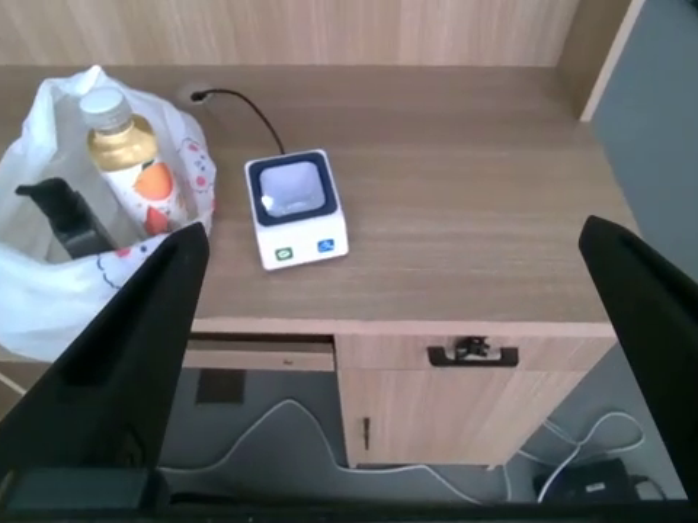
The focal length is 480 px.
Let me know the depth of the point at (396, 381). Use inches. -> 25.2
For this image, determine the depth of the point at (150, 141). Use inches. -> 17.9
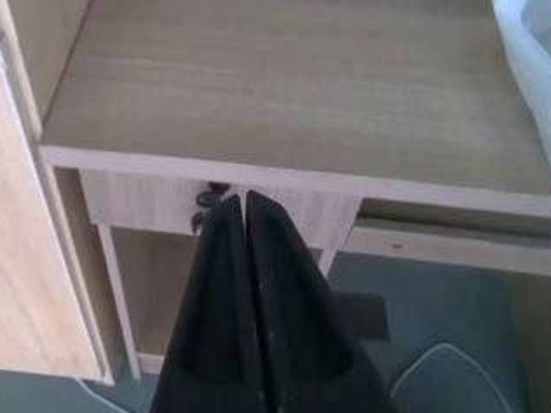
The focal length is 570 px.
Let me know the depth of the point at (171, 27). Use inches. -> 26.1
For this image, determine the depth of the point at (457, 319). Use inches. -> 51.2
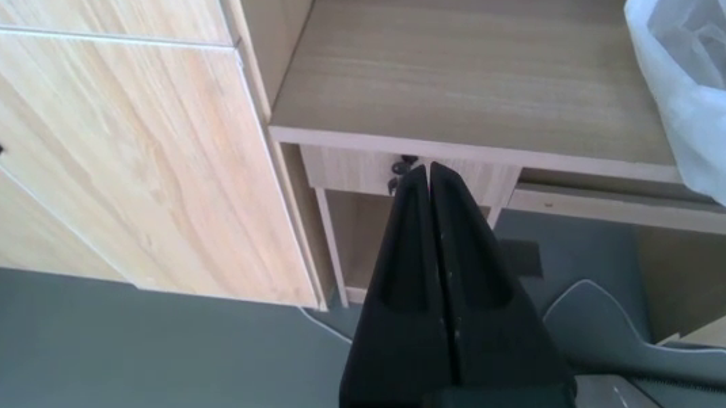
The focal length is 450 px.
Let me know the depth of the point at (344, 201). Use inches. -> 35.6
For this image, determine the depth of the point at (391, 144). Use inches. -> 21.6
